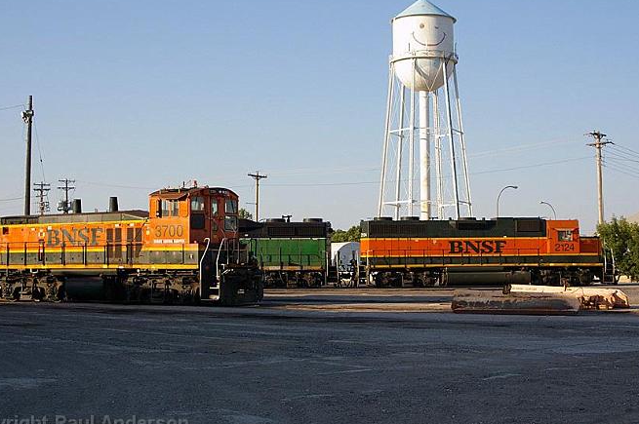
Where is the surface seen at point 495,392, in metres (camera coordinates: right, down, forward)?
(2.31, 2.37, 10.62)

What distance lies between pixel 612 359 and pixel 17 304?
78.0ft

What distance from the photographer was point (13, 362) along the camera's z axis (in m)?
13.5

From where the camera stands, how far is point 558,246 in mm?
45995

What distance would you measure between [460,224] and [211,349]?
109 feet

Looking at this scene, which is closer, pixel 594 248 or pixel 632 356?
pixel 632 356

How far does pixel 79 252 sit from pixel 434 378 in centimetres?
2378

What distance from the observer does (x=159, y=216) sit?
1192 inches

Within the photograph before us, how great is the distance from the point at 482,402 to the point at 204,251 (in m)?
20.0

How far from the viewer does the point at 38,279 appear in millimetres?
33522

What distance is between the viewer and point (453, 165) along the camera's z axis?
57677mm

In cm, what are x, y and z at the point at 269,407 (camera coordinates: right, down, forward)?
(-59, 233, 958)

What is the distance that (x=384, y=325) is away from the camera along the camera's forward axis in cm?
2055

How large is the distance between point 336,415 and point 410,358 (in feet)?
16.9

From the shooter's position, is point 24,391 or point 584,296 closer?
point 24,391

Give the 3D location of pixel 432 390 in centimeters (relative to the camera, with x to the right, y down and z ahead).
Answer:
(152, 239, 1081)

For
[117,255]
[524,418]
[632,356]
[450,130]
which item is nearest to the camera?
[524,418]

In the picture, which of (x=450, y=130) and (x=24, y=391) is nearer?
(x=24, y=391)

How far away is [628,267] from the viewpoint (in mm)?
64463

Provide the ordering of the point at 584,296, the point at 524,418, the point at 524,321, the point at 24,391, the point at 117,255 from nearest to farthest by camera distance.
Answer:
1. the point at 524,418
2. the point at 24,391
3. the point at 524,321
4. the point at 584,296
5. the point at 117,255

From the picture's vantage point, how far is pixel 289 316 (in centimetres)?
2395

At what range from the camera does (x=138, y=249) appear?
3100cm

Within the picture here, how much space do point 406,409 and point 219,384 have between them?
9.88 ft
